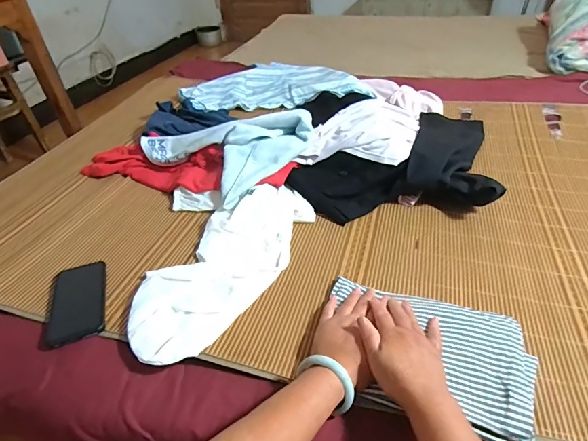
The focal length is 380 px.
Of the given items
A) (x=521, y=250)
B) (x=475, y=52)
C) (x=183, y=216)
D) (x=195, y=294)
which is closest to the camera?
(x=195, y=294)

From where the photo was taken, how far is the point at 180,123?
976mm

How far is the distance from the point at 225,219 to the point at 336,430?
16.59 inches

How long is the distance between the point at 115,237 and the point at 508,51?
154.3 cm

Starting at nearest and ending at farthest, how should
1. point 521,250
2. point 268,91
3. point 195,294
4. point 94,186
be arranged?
1. point 195,294
2. point 521,250
3. point 94,186
4. point 268,91

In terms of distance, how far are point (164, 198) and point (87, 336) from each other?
35.1cm

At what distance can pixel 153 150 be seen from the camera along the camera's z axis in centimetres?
90.9

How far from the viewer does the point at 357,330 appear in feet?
1.64

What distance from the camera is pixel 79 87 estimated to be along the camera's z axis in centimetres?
218.8

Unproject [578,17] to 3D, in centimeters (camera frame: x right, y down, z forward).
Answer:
(95.9, -68.4, 125.7)

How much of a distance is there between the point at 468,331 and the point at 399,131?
0.45 metres

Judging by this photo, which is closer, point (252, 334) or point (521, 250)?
point (252, 334)

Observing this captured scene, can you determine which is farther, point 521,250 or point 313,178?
point 313,178

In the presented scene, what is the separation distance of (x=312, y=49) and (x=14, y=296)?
5.287ft

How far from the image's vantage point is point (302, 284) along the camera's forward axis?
630 mm

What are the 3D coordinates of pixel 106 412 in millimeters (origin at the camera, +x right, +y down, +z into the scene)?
(-240, 246, 492)

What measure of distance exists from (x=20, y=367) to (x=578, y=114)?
134.8 cm

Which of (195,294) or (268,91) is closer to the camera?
(195,294)

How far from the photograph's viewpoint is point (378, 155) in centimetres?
77.3

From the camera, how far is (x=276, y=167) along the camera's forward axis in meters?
0.79

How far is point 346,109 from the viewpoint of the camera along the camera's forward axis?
3.005 feet

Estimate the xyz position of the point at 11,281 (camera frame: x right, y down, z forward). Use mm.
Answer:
(-475, 103, 651)

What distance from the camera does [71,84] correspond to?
6.950ft
